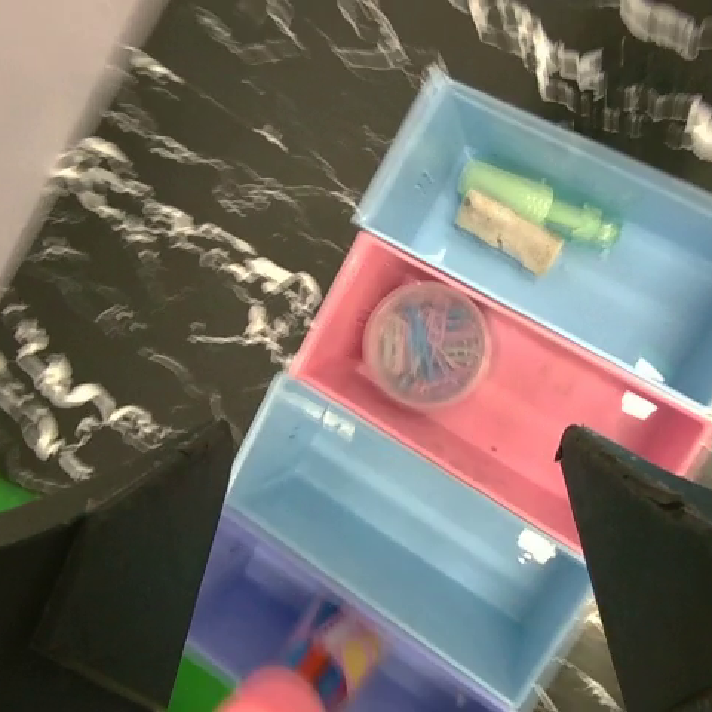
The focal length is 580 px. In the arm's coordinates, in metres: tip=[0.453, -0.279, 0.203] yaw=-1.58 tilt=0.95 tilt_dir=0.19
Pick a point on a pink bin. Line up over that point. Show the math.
Pink bin: at (528, 401)
Going straight down, the gripper lands at: (485, 416)
Error right in the image ~ 0.023 m
Error up in the image ~ 0.008 m
Image right, in the arm's axes = (cos(yaw), sin(yaw)) = (cos(-1.58), sin(-1.58)) = (-0.009, -1.000)
Image up, in the arm's axes = (-sin(yaw), cos(yaw)) = (1.000, -0.009)
Move = error right * image right + error up * image up = 0.023 * (-0.009, -1.000) + 0.008 * (1.000, -0.009) = (0.008, -0.023) m
Target = tip + move = (0.453, -0.279) + (0.008, -0.023) = (0.461, -0.302) m
Distance to move = sqrt(0.008**2 + (-0.023)**2) = 0.024 m
Already lined up (within 0.02 m)? 0.024 >= 0.02, so no
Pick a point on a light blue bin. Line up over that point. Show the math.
Light blue bin: at (373, 521)
Going straight down, the gripper lands at: (485, 416)
Error right in the image ~ -0.065 m
Error up in the image ~ -0.063 m
Image right, in the arm's axes = (cos(yaw), sin(yaw)) = (cos(-1.58), sin(-1.58)) = (-0.009, -1.000)
Image up, in the arm's axes = (-sin(yaw), cos(yaw)) = (1.000, -0.009)
Move = error right * image right + error up * image up = -0.065 * (-0.009, -1.000) + (-0.063) * (1.000, -0.009) = (-0.062, 0.066) m
Target = tip + move = (0.453, -0.279) + (-0.062, 0.066) = (0.391, -0.213) m
Distance to move = sqrt((-0.062)**2 + 0.066**2) = 0.091 m
Already lined up (within 0.02 m)? 0.091 >= 0.02, so no
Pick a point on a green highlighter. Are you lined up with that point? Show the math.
Green highlighter: at (539, 203)
Going straight down, the gripper lands at: (485, 416)
Error right in the image ~ 0.030 m
Error up in the image ~ 0.108 m
Image right, in the arm's axes = (cos(yaw), sin(yaw)) = (cos(-1.58), sin(-1.58)) = (-0.009, -1.000)
Image up, in the arm's axes = (-sin(yaw), cos(yaw)) = (1.000, -0.009)
Move = error right * image right + error up * image up = 0.030 * (-0.009, -1.000) + 0.108 * (1.000, -0.009) = (0.108, -0.031) m
Target = tip + move = (0.453, -0.279) + (0.108, -0.031) = (0.561, -0.310) m
Distance to move = sqrt(0.108**2 + (-0.031)**2) = 0.112 m
Lined up (within 0.02 m)? 0.112 >= 0.02, so no
